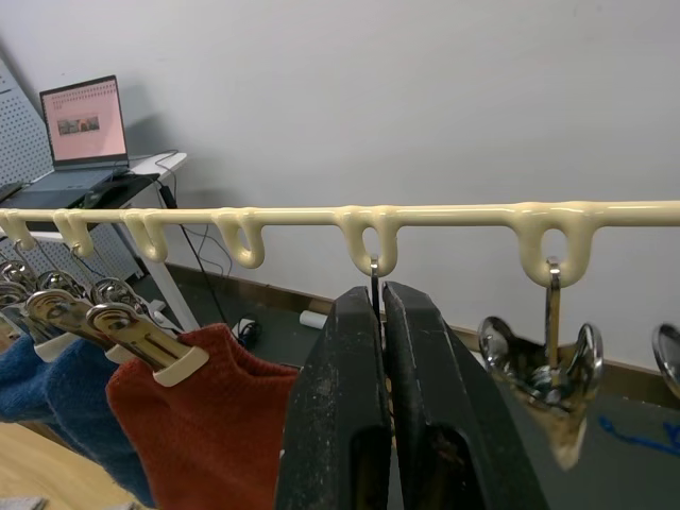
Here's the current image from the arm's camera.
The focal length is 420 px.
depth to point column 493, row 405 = 63 mm
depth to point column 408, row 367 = 69 mm
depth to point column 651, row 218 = 90 mm
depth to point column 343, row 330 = 76 mm
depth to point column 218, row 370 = 146 mm
